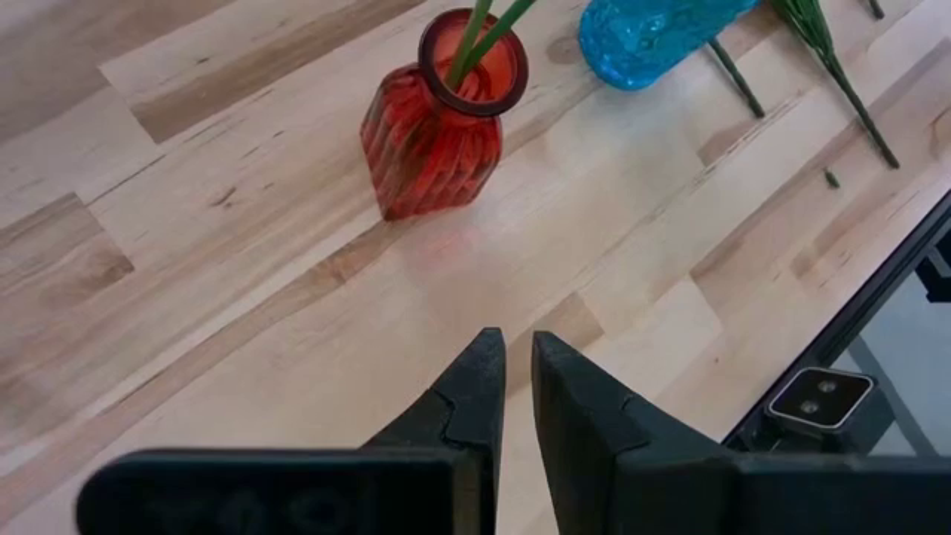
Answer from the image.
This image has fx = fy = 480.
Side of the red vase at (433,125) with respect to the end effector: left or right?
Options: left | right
left

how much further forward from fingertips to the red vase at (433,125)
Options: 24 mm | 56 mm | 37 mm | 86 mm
86 mm

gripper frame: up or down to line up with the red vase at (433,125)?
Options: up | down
up

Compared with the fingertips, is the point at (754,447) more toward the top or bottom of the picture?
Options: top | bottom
bottom

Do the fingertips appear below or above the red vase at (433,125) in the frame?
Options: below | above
below

